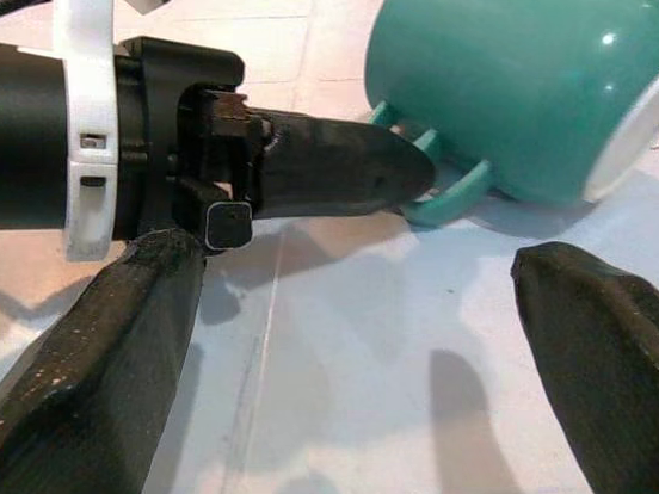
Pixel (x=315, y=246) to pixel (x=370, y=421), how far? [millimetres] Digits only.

66

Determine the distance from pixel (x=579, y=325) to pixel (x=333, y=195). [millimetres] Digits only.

82

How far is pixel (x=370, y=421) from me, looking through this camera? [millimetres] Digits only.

128

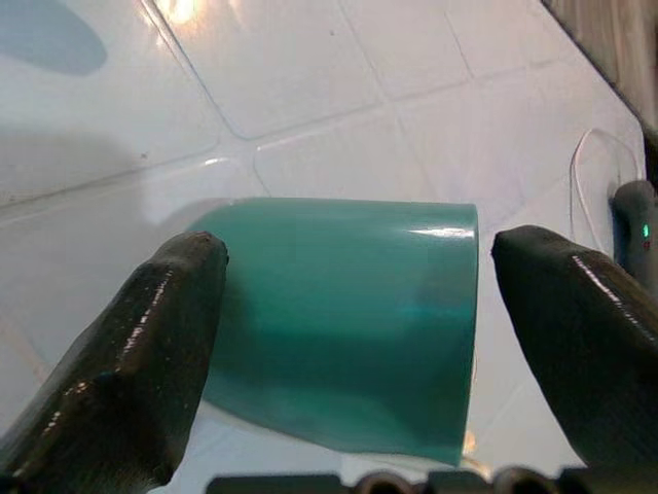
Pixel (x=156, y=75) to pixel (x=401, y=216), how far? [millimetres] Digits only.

121

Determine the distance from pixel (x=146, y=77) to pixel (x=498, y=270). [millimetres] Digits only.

149

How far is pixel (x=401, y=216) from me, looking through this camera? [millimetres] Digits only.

111

